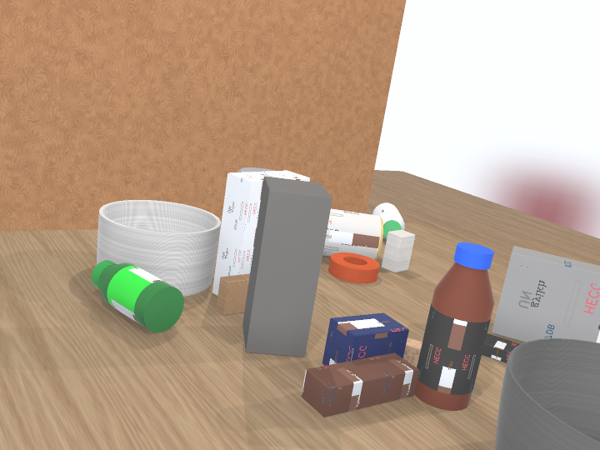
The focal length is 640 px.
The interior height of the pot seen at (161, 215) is 0.065 m.
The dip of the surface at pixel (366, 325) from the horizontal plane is 0 degrees.
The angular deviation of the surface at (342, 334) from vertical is 1 degree.
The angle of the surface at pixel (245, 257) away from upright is 0 degrees.
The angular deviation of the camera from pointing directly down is 75 degrees.
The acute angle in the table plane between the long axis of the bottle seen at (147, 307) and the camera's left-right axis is 42 degrees.
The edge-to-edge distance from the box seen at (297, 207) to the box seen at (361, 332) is 0.017 m.
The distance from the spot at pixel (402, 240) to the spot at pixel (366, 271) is 0.088 m.
